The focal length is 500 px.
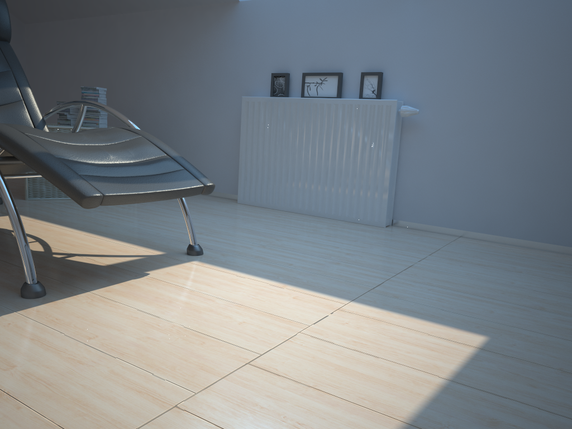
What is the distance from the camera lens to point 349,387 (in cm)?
116

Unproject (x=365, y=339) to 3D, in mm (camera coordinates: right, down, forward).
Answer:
(231, 363, 1436)

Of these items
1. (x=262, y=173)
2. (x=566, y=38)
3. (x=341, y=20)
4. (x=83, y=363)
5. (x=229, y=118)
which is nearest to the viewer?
(x=83, y=363)

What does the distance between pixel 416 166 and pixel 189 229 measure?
158 cm

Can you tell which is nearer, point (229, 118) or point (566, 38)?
point (566, 38)

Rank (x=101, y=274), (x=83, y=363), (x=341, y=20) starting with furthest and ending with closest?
1. (x=341, y=20)
2. (x=101, y=274)
3. (x=83, y=363)

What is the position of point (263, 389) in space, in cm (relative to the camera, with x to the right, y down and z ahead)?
(-5, 40, 113)

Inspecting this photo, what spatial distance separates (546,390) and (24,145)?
1.71 m

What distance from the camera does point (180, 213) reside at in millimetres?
3245

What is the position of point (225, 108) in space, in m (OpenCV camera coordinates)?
(-0.48, -0.84, 3.91)

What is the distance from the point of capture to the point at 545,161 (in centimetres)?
273

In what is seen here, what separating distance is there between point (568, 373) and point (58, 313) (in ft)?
4.74

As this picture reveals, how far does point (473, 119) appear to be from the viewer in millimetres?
2908

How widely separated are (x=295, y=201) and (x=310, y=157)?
334 millimetres

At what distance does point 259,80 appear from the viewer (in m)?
3.70

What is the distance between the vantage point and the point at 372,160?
3.15m

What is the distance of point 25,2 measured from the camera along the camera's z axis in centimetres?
478

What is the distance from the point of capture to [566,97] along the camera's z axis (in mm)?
2641

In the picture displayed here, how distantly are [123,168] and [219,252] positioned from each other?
648 mm

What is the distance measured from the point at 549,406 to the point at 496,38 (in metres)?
2.27

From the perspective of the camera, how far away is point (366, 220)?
322cm

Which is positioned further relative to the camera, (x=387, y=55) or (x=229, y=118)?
(x=229, y=118)

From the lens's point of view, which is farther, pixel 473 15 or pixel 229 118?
pixel 229 118
